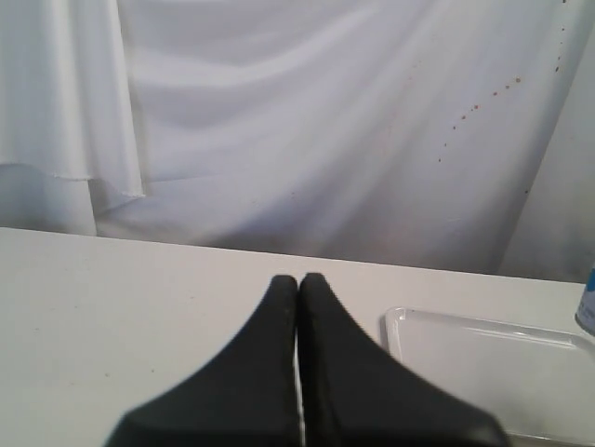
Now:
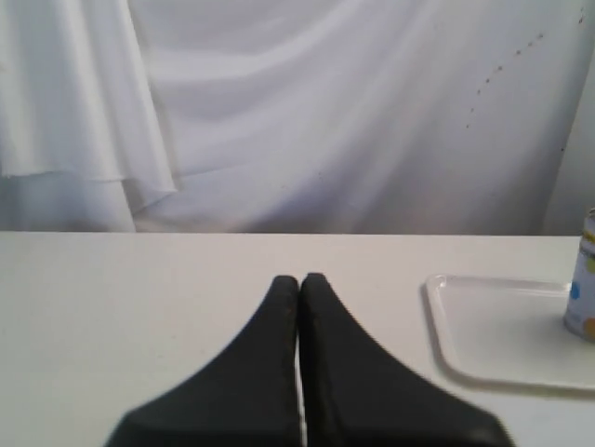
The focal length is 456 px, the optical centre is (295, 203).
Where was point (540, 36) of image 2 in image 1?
[515, 83]
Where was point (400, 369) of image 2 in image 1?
on the gripper
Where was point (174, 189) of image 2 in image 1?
[142, 194]
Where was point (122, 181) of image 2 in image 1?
[88, 180]
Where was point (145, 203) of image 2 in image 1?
[110, 206]
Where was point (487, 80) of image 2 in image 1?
[462, 119]
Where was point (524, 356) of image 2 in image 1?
[477, 397]
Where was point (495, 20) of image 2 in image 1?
[474, 63]
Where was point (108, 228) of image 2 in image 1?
[69, 229]
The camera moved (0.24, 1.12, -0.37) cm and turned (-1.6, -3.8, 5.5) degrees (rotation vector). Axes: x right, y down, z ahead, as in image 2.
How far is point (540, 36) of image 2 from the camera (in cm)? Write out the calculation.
Same point in image 1: (515, 83)
Lens distortion: small
Corrected for the turn = (515, 83) rotated by (1.6, 3.8, -5.5) degrees = (542, 42)
Disparity in y = 42 - 36 = 6 px, too small to triangulate
Estimated depth: about 86.0 cm
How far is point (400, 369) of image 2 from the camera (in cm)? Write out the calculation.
Same point in image 1: it moves with the camera, so can't triangulate
Estimated depth: about 7.4 cm
